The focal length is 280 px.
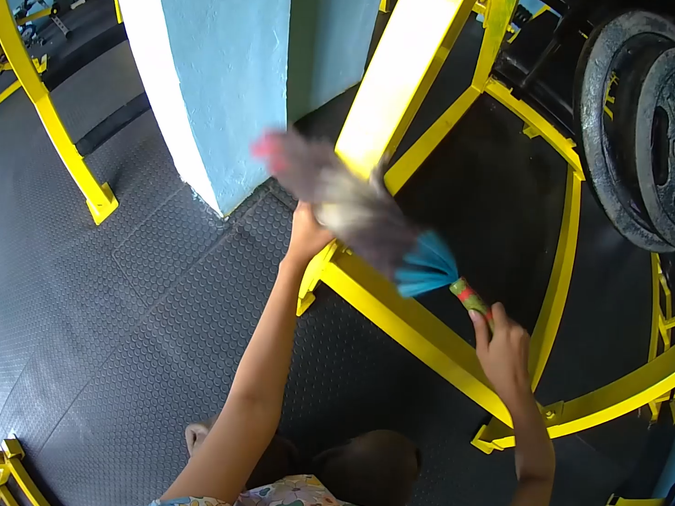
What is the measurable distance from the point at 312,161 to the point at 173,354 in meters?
0.572

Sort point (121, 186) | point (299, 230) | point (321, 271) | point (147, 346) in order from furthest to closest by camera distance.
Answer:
point (121, 186), point (147, 346), point (321, 271), point (299, 230)

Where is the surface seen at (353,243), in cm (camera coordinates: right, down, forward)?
(2.0, -1.2, 35.4)

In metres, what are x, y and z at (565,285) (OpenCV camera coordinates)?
(0.797, 0.122, 0.751)

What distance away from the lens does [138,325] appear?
1.935ft

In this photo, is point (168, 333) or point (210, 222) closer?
point (168, 333)

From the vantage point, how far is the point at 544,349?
0.652 meters

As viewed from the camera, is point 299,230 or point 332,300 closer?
point 299,230

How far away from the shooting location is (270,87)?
0.523 metres

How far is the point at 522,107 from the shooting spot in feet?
3.024

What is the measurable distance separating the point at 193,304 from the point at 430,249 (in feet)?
1.902

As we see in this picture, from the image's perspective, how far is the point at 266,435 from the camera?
0.262 m

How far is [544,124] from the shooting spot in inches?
36.83

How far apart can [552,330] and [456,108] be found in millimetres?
923

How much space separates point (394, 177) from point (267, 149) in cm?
47.2

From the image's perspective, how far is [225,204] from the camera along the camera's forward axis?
699mm

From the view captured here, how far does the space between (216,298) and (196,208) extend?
274 millimetres

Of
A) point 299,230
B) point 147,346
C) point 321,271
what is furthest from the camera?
point 147,346

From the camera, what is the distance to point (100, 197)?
67.4 centimetres

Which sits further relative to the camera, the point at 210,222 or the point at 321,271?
the point at 210,222

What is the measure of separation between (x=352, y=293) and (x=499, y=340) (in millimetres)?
281

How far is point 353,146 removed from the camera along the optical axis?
33.3 centimetres

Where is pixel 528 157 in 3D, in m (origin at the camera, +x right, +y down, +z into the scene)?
(0.930, -0.446, 1.089)
